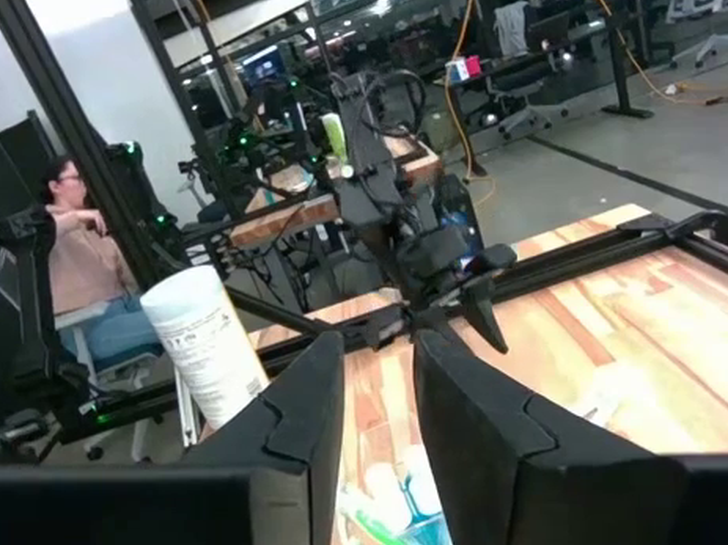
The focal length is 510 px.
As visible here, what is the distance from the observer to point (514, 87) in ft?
14.647

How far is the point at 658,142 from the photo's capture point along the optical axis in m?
3.319

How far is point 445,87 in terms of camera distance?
373.9 cm

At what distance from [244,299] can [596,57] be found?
15.516 ft

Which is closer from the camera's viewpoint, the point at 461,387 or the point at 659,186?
the point at 461,387

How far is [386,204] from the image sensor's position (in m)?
0.529

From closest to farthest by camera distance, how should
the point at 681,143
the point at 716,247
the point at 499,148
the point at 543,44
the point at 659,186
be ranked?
the point at 716,247 < the point at 659,186 < the point at 681,143 < the point at 543,44 < the point at 499,148

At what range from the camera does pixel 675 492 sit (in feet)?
0.130

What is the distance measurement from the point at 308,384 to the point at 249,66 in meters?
4.131

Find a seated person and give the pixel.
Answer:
[90,250]

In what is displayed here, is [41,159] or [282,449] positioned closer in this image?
[282,449]

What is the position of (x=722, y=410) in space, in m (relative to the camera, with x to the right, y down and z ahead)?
(0.321, 0.124, 0.470)

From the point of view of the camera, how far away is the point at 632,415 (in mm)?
499

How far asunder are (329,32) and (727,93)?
2.900 m

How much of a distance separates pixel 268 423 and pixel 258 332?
880 mm

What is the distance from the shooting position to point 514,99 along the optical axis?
4.711m

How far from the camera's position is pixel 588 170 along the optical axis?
330.9 centimetres

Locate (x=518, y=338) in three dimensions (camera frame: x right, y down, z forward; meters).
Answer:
(0.197, 0.085, 0.668)
